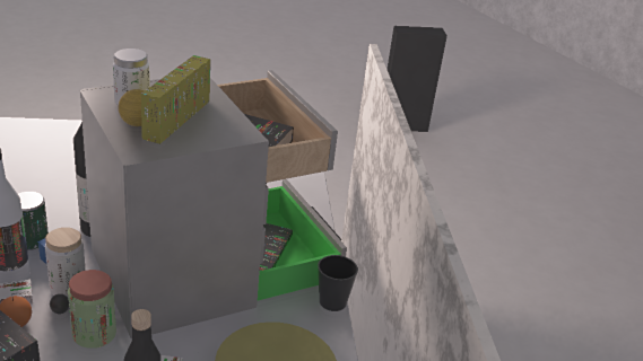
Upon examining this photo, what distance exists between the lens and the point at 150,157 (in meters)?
1.289

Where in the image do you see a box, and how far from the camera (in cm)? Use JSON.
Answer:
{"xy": [9, 290], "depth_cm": 150.5}

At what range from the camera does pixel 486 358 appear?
1.144 meters

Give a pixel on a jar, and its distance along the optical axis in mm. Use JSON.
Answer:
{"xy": [92, 308], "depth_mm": 1371}

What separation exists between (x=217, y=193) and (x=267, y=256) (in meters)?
0.345

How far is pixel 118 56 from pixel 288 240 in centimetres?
60.2

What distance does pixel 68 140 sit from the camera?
2.072m

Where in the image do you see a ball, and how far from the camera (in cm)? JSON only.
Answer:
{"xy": [59, 304], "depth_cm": 147.4}

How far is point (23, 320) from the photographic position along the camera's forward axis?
142.7cm

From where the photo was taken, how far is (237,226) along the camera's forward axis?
1.442 metres

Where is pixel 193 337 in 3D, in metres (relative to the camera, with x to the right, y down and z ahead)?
(-0.247, 0.305, 1.484)

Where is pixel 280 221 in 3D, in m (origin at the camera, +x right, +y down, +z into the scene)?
(-0.097, 0.098, 1.831)

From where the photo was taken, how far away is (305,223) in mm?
1742

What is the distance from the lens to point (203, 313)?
1515mm

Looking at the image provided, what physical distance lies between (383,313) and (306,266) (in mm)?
320

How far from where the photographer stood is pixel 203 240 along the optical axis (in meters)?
1.420
